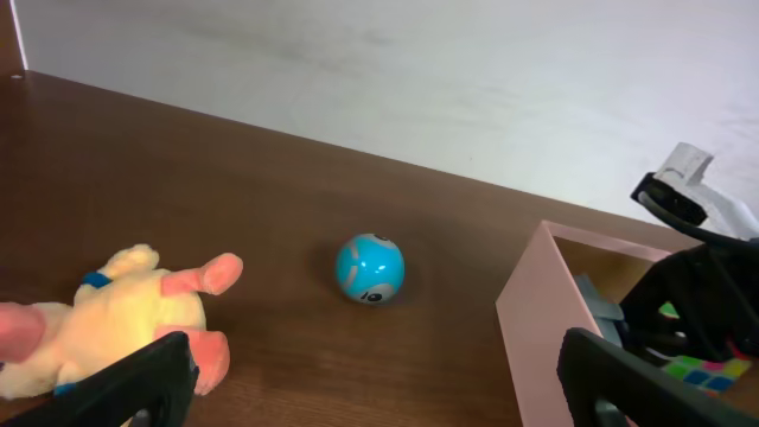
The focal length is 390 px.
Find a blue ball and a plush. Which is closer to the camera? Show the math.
Blue ball: at (370, 259), depth ≈ 31.2 cm
Plush: at (138, 303), depth ≈ 21.0 cm
Depths: 21.0 < 31.2
Closer: plush
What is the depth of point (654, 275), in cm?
26.6
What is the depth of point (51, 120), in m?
0.478
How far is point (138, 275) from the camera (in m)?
0.225
